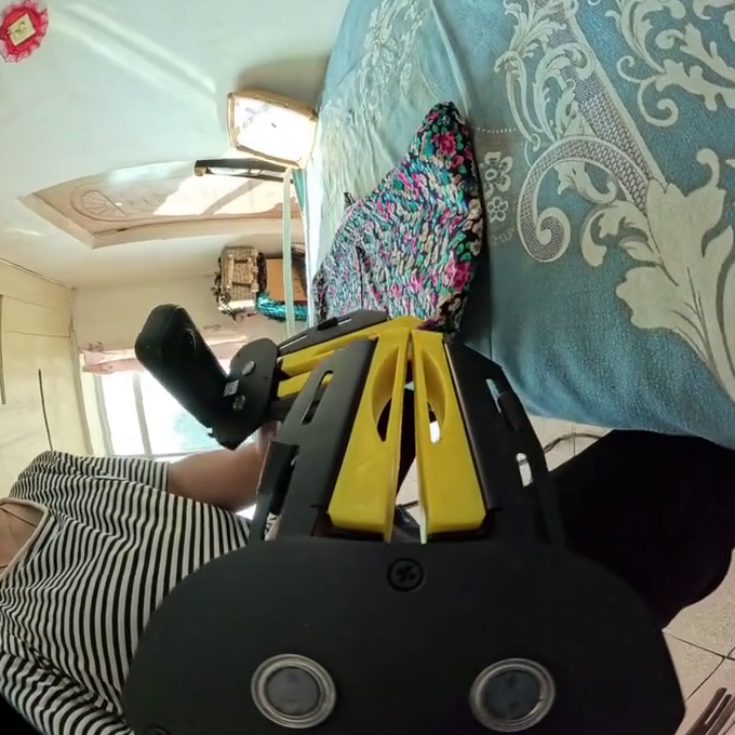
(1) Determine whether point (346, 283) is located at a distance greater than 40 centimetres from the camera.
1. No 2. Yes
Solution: 2
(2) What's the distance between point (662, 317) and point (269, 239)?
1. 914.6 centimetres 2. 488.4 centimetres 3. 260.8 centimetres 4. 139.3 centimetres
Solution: 3
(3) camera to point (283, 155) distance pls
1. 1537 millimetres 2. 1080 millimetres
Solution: 2
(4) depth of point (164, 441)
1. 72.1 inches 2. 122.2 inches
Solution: 2
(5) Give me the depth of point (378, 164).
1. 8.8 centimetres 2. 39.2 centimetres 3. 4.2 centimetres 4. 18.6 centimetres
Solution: 2
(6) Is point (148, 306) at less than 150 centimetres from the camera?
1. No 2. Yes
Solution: 1
